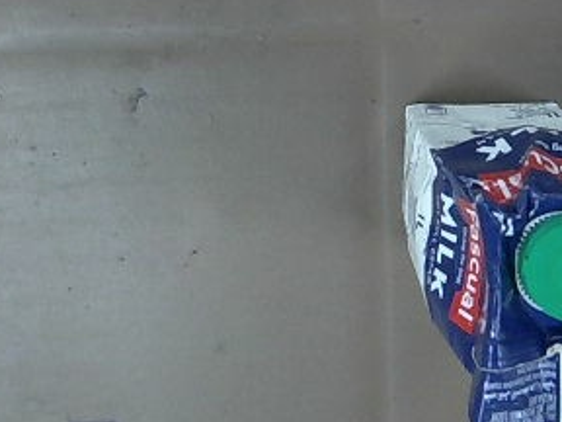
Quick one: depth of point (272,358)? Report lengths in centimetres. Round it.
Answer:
The camera is separated from point (272,358) by 48 centimetres.
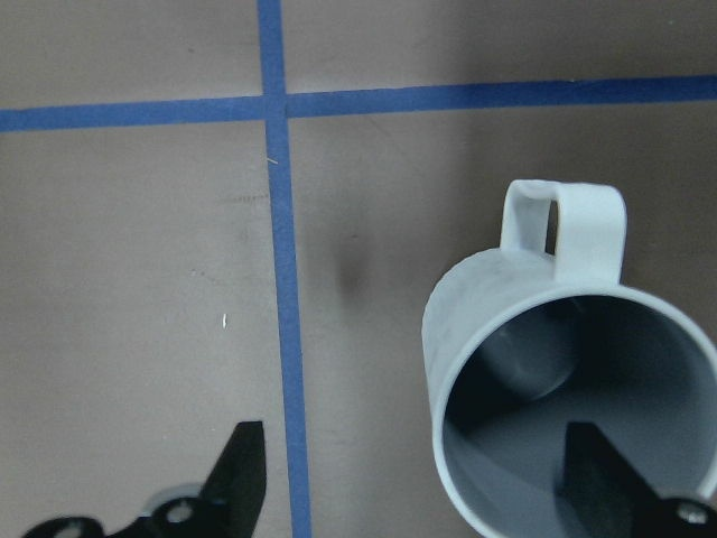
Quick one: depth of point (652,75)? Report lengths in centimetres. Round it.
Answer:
The camera is separated from point (652,75) by 22 centimetres.
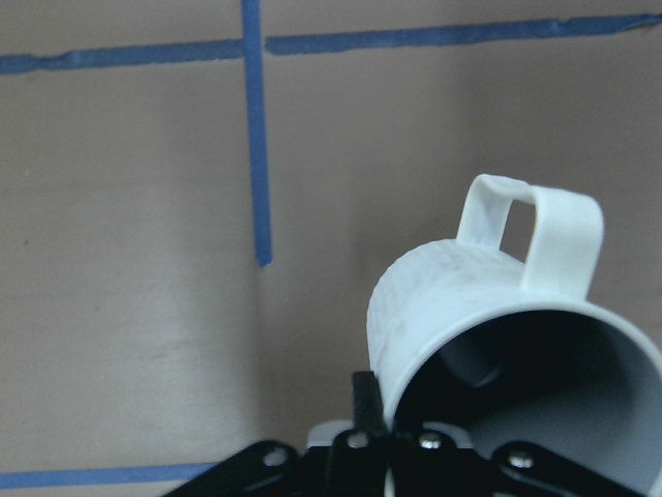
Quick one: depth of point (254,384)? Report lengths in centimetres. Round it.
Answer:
The camera is separated from point (254,384) by 28 centimetres.
